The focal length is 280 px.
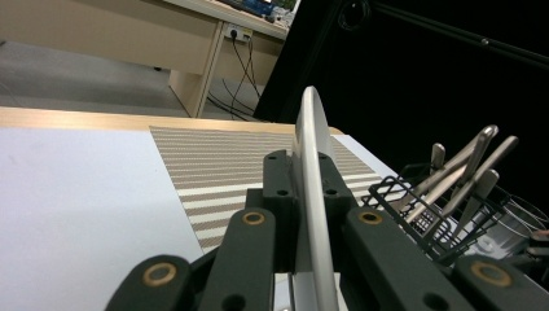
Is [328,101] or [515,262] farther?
[328,101]

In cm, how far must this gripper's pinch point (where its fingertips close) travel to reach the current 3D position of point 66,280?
22.2

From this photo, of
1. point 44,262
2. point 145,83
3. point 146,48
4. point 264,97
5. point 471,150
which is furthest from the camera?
point 145,83

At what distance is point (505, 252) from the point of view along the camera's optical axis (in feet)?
1.259

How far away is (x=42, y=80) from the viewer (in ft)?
5.483

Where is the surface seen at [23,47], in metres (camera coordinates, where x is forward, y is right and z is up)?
(1.927, -1.726, 0.752)

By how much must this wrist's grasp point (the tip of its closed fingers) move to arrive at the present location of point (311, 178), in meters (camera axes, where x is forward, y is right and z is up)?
(-0.031, 0.001, 0.001)

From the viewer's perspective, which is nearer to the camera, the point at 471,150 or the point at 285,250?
the point at 285,250

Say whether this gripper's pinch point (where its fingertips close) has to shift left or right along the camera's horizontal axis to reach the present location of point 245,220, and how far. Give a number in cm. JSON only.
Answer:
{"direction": "left", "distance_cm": 1.7}

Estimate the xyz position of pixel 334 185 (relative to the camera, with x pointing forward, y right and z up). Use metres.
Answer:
(0.085, 0.018, -0.009)

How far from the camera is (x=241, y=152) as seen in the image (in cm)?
48.1

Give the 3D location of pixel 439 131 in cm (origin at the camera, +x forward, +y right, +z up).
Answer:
(122.0, 72.4, 10.8)

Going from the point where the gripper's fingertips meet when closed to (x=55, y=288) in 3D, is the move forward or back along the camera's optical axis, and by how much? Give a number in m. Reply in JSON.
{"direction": "forward", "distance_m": 0.099}

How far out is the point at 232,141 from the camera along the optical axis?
500 mm

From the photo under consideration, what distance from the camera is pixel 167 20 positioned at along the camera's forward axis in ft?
4.882

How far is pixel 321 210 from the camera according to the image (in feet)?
0.247

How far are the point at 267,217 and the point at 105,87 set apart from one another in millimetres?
2191

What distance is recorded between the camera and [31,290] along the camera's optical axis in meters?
0.206

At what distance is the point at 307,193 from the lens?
0.079 meters

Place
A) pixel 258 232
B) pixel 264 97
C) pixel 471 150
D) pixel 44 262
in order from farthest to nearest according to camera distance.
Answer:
pixel 264 97 → pixel 471 150 → pixel 44 262 → pixel 258 232

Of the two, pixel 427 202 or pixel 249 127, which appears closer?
pixel 427 202

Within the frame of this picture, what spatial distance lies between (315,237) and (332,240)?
0.011 m

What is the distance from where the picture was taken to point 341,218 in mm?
80

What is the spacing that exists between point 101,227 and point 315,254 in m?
0.270

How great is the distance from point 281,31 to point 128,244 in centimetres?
179.6

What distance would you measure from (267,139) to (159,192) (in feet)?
0.888
